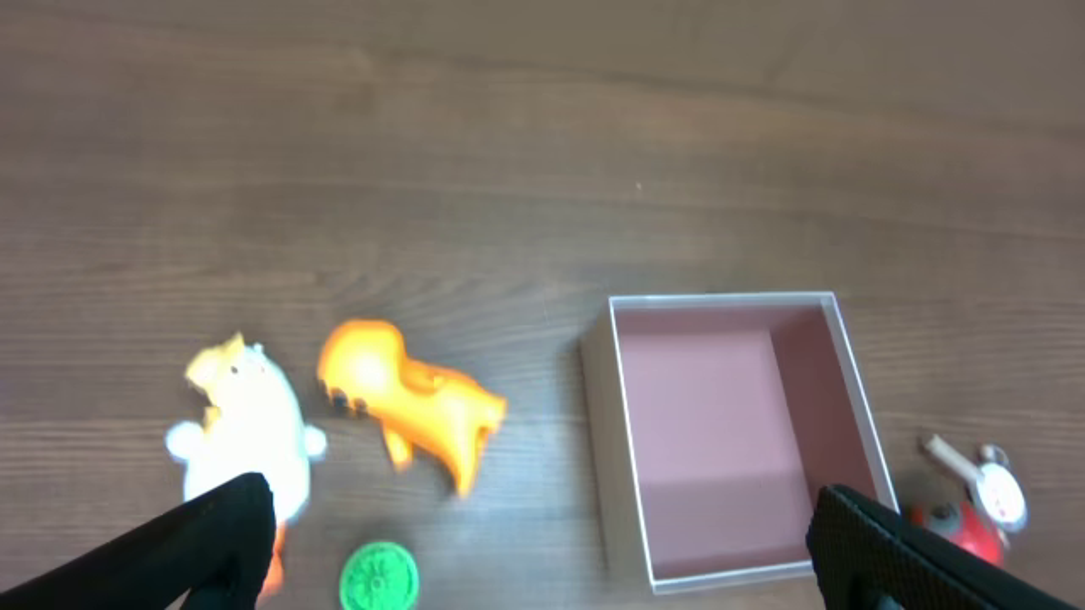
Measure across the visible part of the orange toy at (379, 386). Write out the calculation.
Physical size ≈ 13.2 cm
Edge pixels: (323, 349), (480, 453)
Size in the image = √((480 − 323)² + (453 − 349)²) = 188 px
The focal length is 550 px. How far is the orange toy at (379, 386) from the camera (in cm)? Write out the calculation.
Depth = focal length × physical size / size in the image = 550 × 13.2 / 188 = 38.6 cm
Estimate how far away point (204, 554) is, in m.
0.076
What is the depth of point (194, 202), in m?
0.464
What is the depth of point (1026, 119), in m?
0.693
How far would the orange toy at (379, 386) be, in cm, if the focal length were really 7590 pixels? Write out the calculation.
Depth = focal length × physical size / size in the image = 7590 × 13.2 / 188 = 532.9 cm
